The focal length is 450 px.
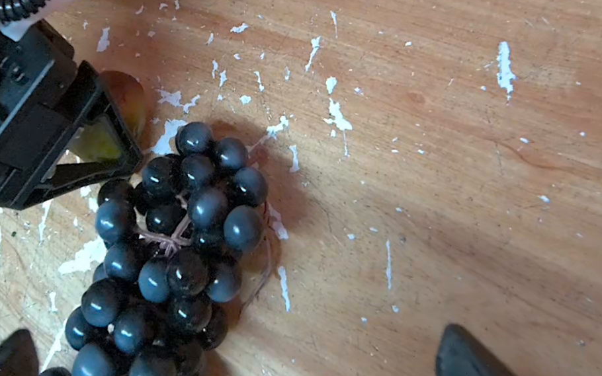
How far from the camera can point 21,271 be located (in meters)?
0.256

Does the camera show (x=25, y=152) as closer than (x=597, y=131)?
Yes

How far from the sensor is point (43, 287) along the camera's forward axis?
25.2cm

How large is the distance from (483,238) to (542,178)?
0.040 metres

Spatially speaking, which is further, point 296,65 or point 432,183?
point 296,65

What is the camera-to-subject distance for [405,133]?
9.75 inches

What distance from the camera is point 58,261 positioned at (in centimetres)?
25.4

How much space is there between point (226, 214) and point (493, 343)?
12.5 centimetres

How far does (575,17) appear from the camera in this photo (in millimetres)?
252

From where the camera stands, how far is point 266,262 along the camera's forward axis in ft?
0.786

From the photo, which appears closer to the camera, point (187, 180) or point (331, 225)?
point (187, 180)

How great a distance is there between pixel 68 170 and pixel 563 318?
0.230 m

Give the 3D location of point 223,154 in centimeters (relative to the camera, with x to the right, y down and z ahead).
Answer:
(-3.9, -1.6, 21.9)

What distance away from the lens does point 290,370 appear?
0.741 ft

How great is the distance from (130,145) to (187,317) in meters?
0.085

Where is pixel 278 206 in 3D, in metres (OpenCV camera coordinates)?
(-0.014, 0.008, 0.246)

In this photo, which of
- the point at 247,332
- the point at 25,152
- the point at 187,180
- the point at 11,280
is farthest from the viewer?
the point at 11,280

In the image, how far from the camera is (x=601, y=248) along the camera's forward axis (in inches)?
8.76

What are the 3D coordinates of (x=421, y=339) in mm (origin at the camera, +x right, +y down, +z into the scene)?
(51, 60, 222)

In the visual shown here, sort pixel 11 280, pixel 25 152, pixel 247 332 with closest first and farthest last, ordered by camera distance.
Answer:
pixel 25 152, pixel 247 332, pixel 11 280

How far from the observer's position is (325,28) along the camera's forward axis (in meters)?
0.272

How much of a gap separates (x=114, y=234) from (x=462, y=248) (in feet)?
0.531

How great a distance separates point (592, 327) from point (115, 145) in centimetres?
22.5
